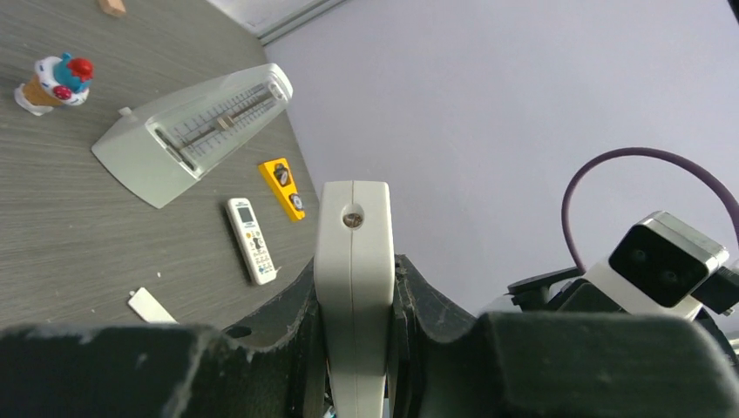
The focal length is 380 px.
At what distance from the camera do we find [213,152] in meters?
0.410

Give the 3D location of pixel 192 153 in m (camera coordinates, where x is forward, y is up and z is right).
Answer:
(0.407, 0.061, -0.193)

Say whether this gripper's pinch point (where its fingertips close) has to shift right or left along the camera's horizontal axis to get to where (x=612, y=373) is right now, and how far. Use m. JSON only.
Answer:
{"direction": "right", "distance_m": 0.024}

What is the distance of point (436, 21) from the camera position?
86.2cm

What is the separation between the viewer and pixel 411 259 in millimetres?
886

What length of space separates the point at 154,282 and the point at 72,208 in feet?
0.342

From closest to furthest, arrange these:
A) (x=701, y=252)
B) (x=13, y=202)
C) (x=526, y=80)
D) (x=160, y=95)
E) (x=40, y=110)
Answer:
(x=701, y=252) < (x=13, y=202) < (x=40, y=110) < (x=160, y=95) < (x=526, y=80)

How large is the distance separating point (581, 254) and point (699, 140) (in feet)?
1.022

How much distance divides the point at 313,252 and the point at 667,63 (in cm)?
80.4

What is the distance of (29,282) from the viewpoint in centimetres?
28.8

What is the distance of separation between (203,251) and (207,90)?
203 mm

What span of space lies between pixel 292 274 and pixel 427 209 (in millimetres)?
362

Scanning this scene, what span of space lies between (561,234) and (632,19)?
0.460 metres

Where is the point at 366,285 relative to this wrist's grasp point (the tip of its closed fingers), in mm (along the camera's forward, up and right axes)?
(-54, -1, 2)

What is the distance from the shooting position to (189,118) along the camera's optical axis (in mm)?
388

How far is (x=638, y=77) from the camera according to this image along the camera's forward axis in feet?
2.483

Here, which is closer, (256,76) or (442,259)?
(256,76)

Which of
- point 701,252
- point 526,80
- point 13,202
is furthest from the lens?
point 526,80

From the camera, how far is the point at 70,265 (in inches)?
12.62

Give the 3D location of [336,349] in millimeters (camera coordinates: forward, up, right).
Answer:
(112, -42, -10)

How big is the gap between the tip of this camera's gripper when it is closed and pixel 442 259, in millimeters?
746

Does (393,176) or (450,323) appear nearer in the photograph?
(450,323)

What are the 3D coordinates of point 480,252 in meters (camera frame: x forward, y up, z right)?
(0.847, -0.097, 0.250)

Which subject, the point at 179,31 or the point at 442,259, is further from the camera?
the point at 442,259

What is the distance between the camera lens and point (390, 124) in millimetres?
894

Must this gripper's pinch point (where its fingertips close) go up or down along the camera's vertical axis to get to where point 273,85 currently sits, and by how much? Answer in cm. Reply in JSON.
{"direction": "up", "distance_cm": 14.4}

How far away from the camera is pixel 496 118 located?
32.76 inches
